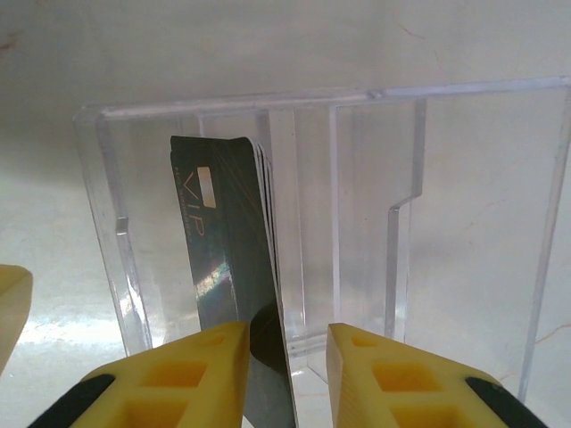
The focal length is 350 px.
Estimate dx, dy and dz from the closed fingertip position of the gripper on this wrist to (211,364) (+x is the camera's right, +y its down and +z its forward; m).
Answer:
(-0.015, -0.004, -0.025)

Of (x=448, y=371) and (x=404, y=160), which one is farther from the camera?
(x=404, y=160)

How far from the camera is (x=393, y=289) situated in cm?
15.7

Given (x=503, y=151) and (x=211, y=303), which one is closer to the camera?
(x=211, y=303)

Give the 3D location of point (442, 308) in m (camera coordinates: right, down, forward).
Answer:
(0.076, 0.046, 0.168)

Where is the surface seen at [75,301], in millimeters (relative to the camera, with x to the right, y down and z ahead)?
(-75, 32, 125)

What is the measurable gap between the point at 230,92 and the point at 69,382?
0.124m

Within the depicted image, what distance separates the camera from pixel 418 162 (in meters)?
0.143

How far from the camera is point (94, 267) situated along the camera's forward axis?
0.123 m

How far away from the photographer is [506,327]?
18.2 centimetres

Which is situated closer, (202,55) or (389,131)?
(202,55)

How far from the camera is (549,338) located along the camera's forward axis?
193mm

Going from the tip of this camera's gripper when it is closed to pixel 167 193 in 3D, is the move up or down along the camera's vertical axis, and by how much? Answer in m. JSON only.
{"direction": "up", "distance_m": 0.041}

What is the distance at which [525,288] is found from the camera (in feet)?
0.582

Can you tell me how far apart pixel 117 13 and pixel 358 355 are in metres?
0.116

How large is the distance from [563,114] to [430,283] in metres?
0.095

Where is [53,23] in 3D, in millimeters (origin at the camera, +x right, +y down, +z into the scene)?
(-68, -56, 102)

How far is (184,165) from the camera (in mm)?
105

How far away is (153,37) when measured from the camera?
0.109 m

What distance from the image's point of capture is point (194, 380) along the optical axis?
2.79 inches

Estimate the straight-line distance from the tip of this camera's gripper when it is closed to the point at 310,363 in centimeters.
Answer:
7.3

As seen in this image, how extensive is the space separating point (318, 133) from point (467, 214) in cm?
8.0

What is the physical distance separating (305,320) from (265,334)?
0.207ft

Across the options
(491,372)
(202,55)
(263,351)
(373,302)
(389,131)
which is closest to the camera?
(263,351)

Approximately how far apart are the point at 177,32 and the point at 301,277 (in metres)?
0.099

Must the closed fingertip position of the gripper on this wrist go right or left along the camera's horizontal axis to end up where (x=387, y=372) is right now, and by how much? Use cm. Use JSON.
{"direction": "right", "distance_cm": 2.0}

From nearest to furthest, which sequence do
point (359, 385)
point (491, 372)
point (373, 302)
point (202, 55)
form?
point (359, 385)
point (202, 55)
point (373, 302)
point (491, 372)
